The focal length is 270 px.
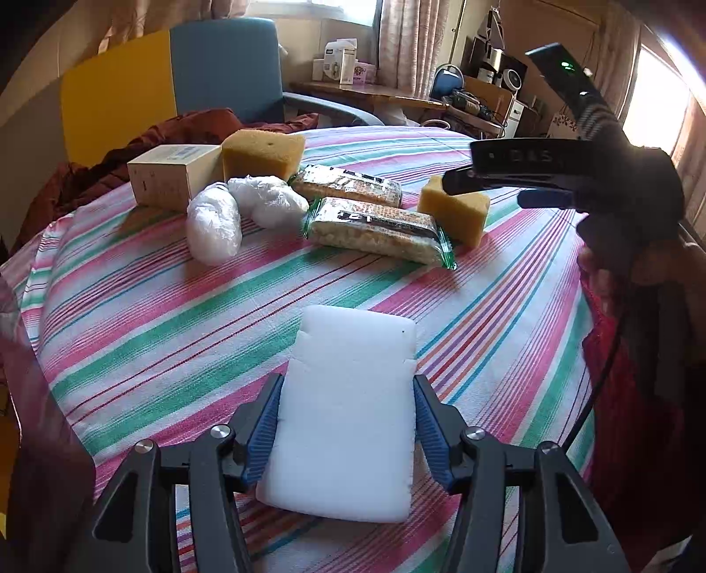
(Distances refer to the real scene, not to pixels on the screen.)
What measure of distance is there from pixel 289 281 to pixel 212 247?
55mm

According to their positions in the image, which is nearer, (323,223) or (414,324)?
(414,324)

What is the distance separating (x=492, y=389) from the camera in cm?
13.2

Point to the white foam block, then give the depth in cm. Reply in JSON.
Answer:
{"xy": [349, 419], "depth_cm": 9.5}

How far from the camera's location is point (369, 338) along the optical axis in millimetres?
117

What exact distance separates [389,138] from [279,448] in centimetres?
47.5

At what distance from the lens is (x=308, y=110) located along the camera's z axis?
0.679 metres

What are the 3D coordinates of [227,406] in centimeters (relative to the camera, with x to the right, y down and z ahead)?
(-5.6, 4.6, 11.2)

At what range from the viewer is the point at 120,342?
4.76 inches

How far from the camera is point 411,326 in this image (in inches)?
4.77

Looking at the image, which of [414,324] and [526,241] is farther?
[526,241]

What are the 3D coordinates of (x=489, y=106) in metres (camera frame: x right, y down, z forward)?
(1.025, -1.449, 1.354)

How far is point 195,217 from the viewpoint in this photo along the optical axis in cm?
15.2

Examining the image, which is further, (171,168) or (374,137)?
(374,137)

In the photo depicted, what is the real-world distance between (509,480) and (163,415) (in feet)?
0.473

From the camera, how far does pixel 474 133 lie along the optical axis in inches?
56.61

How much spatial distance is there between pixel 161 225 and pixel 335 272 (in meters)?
0.166

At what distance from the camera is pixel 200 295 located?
0.498 feet

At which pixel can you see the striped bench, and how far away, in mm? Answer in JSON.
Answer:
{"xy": [133, 318], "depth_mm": 133}
